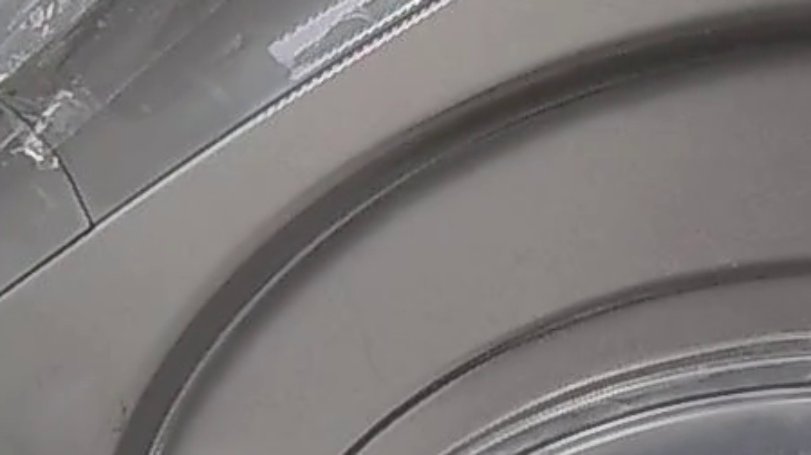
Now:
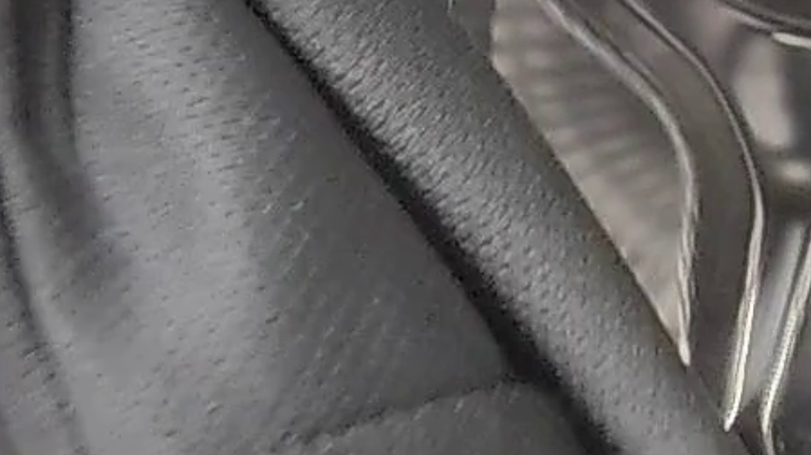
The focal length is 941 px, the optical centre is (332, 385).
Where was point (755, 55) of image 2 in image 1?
hidden
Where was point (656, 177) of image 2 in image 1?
out of view
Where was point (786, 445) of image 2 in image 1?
out of view
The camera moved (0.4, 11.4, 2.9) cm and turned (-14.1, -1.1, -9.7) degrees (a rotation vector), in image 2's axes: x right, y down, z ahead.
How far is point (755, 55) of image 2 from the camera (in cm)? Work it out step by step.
Same point in image 1: hidden, so can't triangulate
Depth ~ 44.7 cm
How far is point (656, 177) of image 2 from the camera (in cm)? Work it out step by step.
Same point in image 1: out of view, so can't triangulate
Depth ~ 51.6 cm
